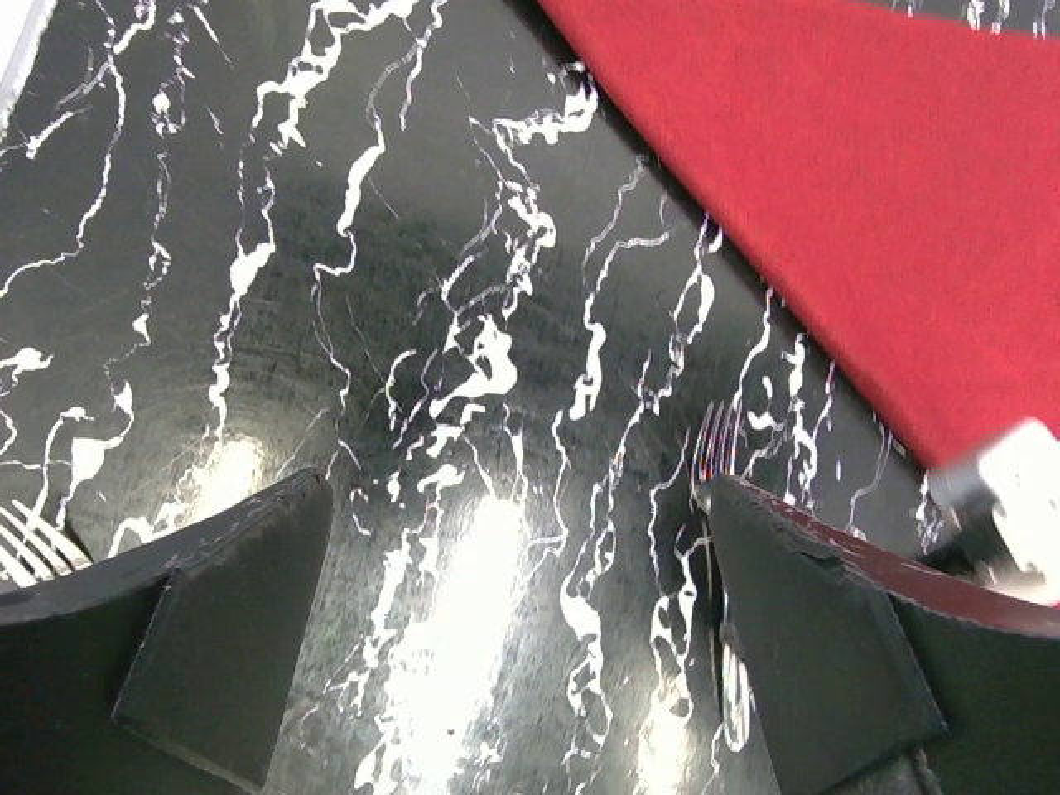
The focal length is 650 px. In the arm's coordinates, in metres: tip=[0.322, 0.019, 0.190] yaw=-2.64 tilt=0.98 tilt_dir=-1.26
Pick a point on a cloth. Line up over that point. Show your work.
Cloth: pixel (870, 149)
Going straight down, the gripper lands at: (428, 472)
Error right in the picture ≈ 0.269 m
Error up in the picture ≈ 0.204 m
Picture right, in the arm's axes = (cos(yaw), sin(yaw)) = (cos(-2.64), sin(-2.64)) = (-0.877, -0.481)
Picture up, in the arm's axes = (-sin(yaw), cos(yaw)) = (0.481, -0.877)
Move = error right × picture right + error up × picture up = 0.269 × (-0.877, -0.481) + 0.204 × (0.481, -0.877) = (-0.138, -0.308) m
New position = tip + move = (0.322, 0.019) + (-0.138, -0.308) = (0.184, -0.289) m
Distance to move = √((-0.138)² + (-0.308)²) = 0.338 m
Lined up before the move (within 0.02 m)? 0.338 ≥ 0.02, so no
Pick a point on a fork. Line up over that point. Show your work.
Fork: pixel (38, 554)
Going straight down, the gripper lands at: (428, 472)
Error right in the picture ≈ -0.166 m
Error up in the picture ≈ -0.036 m
Picture right, in the arm's axes = (cos(yaw), sin(yaw)) = (cos(-2.64), sin(-2.64)) = (-0.877, -0.481)
Picture up, in the arm's axes = (-sin(yaw), cos(yaw)) = (0.481, -0.877)
Move = error right × picture right + error up × picture up = -0.166 × (-0.877, -0.481) + (-0.036) × (0.481, -0.877) = (0.128, 0.111) m
New position = tip + move = (0.322, 0.019) + (0.128, 0.111) = (0.450, 0.130) m
Distance to move = √(0.128² + 0.111²) = 0.169 m
Lined up before the move (within 0.02 m)? 0.169 ≥ 0.02, so no
